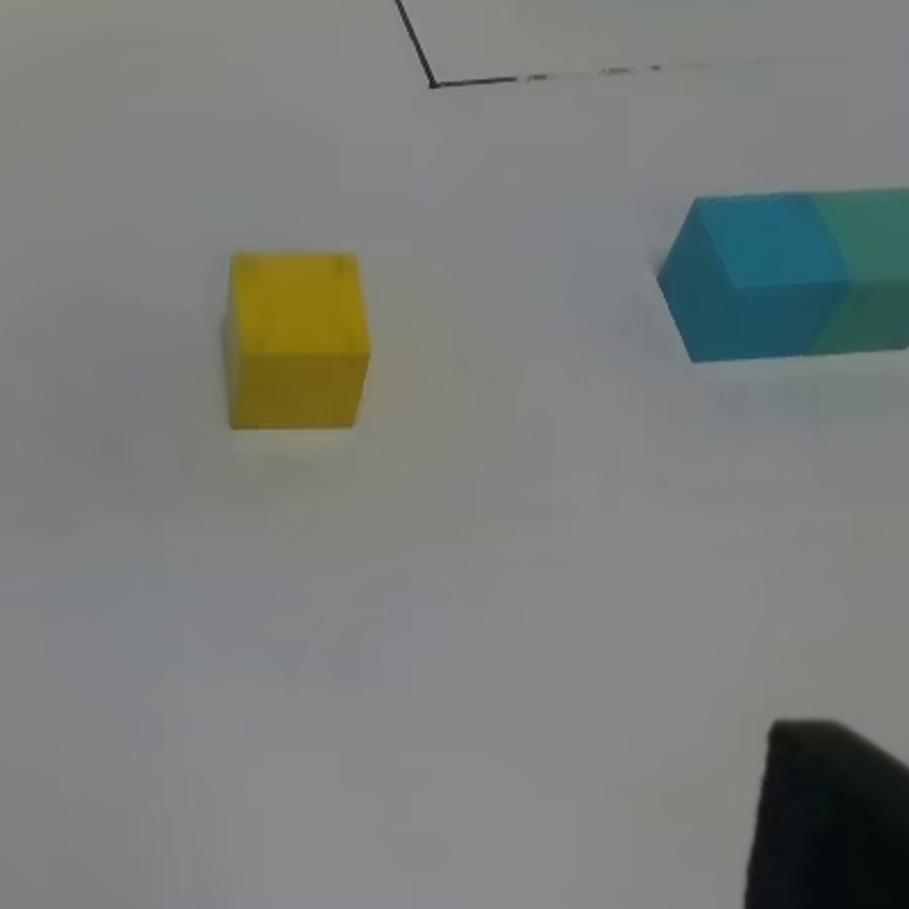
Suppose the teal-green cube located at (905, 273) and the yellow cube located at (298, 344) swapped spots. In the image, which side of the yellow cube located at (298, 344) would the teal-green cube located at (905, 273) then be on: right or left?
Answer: left
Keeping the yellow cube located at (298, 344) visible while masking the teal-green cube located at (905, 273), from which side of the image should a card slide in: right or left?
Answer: right
